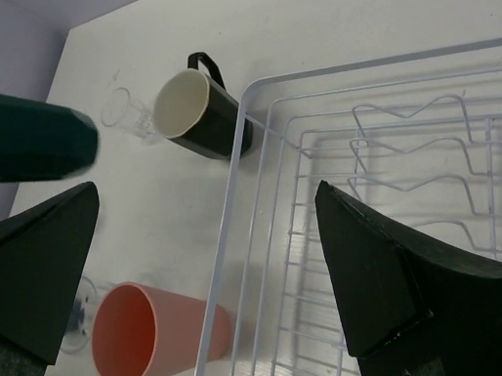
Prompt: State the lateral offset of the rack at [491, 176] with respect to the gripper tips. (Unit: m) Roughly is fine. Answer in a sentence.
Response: Compared with the fingertips, the rack at [491, 176] sits off to the side by 0.23 metres right.

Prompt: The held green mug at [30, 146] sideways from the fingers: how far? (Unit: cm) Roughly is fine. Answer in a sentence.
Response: To be in line with the held green mug at [30, 146], the fingertips should slide 17 centimetres left.

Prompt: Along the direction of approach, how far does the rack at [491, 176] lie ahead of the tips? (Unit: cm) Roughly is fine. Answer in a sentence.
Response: The approach-axis offset between the TCP and the rack at [491, 176] is 10 centimetres.

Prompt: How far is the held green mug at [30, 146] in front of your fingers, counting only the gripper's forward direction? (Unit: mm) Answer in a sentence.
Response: Moving straight along its axis, the tool tip reaches the level of the held green mug at [30, 146] after 145 millimetres.

